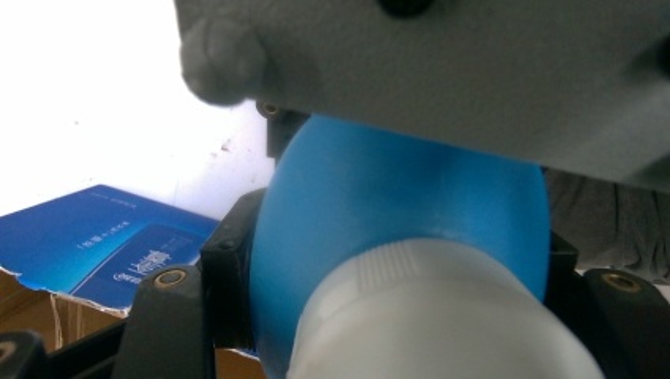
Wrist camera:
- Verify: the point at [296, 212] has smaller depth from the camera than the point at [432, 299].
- no
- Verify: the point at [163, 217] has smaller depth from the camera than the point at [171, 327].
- no
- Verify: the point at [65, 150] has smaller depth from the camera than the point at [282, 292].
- no
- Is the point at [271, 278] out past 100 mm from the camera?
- no
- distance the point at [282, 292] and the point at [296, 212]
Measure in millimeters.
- 19 mm
